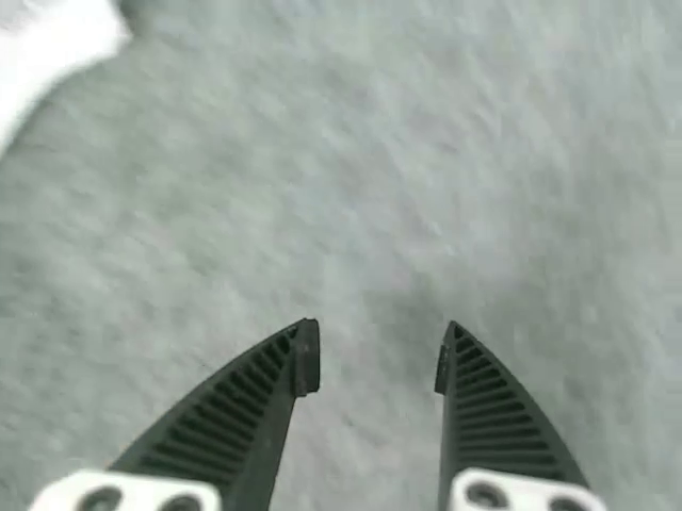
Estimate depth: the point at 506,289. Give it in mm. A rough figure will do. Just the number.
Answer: 186
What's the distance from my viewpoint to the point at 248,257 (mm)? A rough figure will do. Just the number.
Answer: 171
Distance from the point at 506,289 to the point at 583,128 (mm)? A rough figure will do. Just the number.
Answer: 67
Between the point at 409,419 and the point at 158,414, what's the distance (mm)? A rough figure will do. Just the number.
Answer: 93
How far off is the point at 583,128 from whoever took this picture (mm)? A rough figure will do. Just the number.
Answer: 182
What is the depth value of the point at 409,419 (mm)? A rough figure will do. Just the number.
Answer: 186
